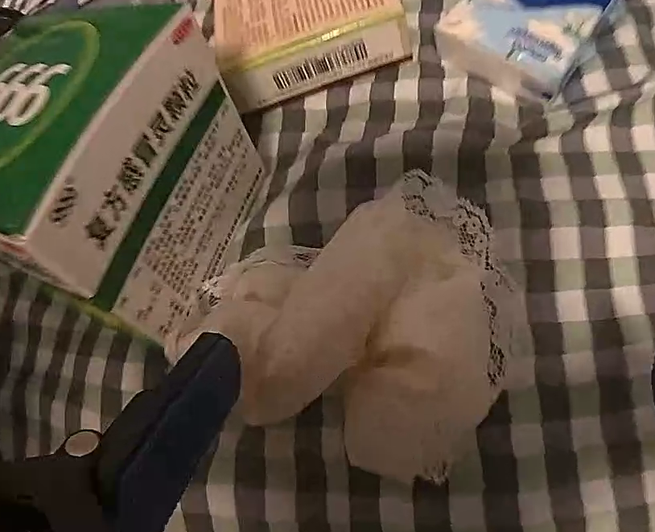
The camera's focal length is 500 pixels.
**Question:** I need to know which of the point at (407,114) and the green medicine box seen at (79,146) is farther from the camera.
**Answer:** the point at (407,114)

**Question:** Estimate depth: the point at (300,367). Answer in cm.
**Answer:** roughly 11.6cm

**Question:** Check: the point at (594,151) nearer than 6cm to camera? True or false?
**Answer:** false

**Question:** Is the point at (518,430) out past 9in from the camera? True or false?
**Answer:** false

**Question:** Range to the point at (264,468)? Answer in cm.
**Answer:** roughly 14.2cm

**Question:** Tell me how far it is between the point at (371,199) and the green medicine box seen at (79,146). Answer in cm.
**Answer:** roughly 8.9cm

